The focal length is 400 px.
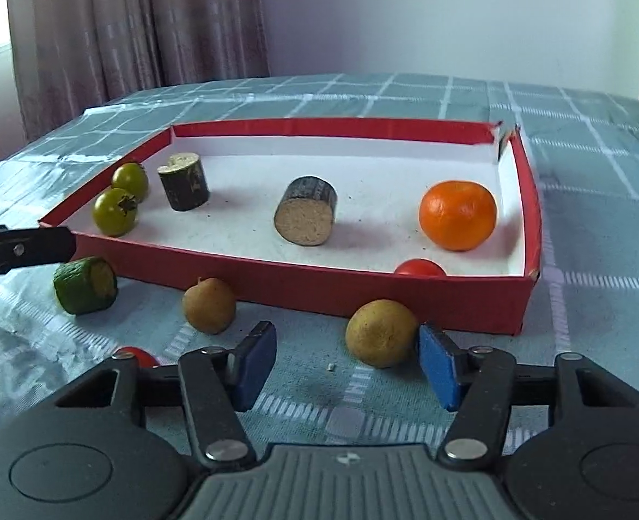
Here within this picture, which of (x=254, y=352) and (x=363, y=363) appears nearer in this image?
(x=254, y=352)

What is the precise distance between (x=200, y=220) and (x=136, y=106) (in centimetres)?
47.6

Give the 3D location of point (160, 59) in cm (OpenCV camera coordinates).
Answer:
(-48.1, -58.3, 104.1)

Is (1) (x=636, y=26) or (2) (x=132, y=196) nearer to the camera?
(2) (x=132, y=196)

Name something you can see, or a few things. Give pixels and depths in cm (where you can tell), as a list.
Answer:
- small red tomato [419, 268]
- green chunk [84, 285]: 20.7 cm
- red box [529, 217]: 20.2 cm

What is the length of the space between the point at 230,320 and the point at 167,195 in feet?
0.49

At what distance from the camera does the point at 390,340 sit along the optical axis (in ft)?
0.52

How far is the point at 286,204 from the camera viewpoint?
23.1cm

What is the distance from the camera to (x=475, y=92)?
50.3cm

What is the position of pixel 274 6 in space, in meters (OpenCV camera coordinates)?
(-0.168, -0.867, 1.208)

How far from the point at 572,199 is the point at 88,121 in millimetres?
738

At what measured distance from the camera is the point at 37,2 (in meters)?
0.69

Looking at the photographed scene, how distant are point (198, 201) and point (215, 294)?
131 mm

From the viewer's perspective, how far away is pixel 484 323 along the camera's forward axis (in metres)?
0.17

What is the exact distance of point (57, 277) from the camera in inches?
8.06

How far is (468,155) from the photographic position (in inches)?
12.15

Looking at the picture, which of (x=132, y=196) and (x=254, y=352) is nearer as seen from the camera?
(x=254, y=352)

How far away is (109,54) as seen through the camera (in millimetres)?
871
